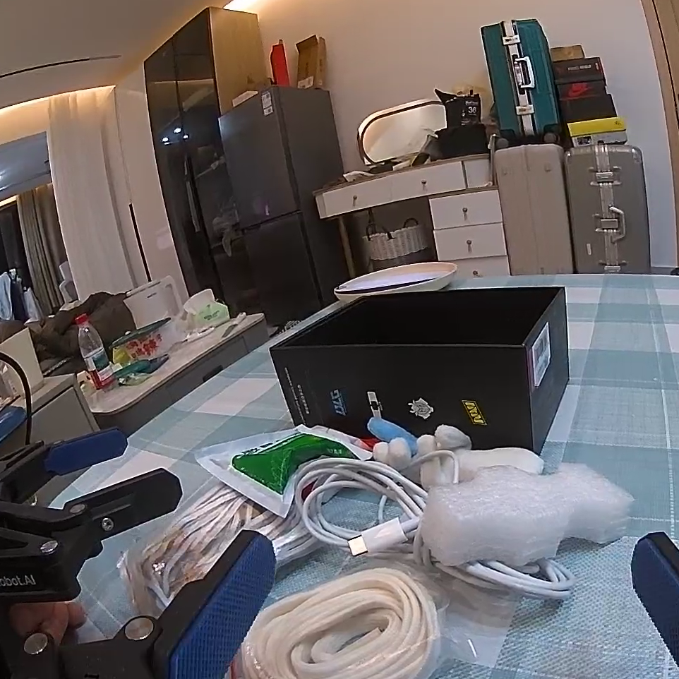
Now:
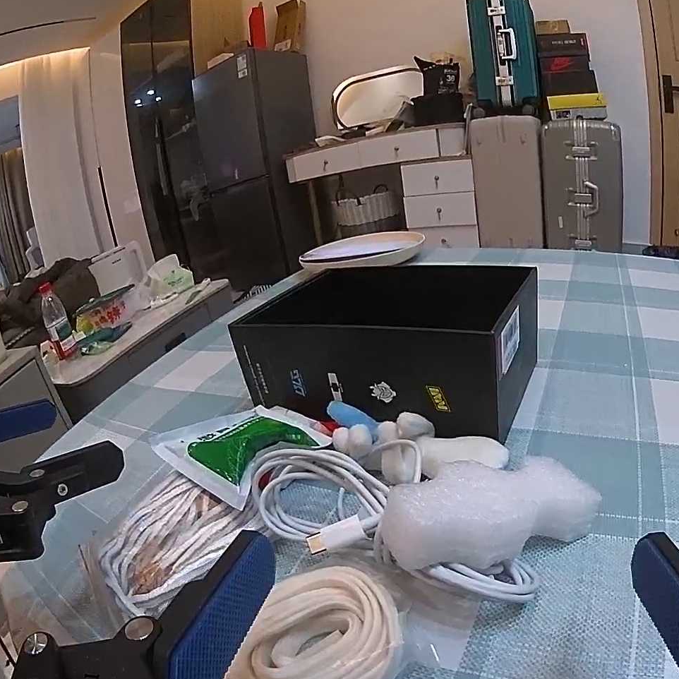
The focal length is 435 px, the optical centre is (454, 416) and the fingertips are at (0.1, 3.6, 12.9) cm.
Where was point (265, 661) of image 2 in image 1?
[304, 657]
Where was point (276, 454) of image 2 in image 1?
[318, 465]
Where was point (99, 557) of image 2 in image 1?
[141, 562]
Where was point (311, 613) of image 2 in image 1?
[352, 612]
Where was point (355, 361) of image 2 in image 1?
[393, 379]
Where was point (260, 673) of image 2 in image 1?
[299, 668]
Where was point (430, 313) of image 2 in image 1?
[464, 335]
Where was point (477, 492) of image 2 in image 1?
[514, 491]
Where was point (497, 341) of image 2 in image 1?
[528, 354]
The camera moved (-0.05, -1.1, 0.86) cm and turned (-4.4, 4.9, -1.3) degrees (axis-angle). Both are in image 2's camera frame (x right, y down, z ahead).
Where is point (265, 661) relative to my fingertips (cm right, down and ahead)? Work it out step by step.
Match in image 1: (304, 657)
Lens distortion: too large to triangulate
Depth ~ 12.7 cm
Right of the camera ~ -6.8 cm
Down from the camera ~ 8.8 cm
Offset = (right, down, depth) - fingertips = (-6.8, 8.8, 12.7) - (0.1, 3.6, 12.9) = (-6.9, 5.2, -0.2) cm
Between the fingers? no
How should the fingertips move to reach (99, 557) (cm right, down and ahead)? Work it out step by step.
Match in image 1: (141, 562)
Lens distortion: too large to triangulate
Depth ~ 14.3 cm
Right of the camera ~ -16.6 cm
Down from the camera ~ 6.6 cm
Offset = (right, down, depth) - fingertips = (-16.6, 6.6, 14.3) - (0.1, 3.6, 12.9) = (-16.7, 3.0, 1.4) cm
Between the fingers? no
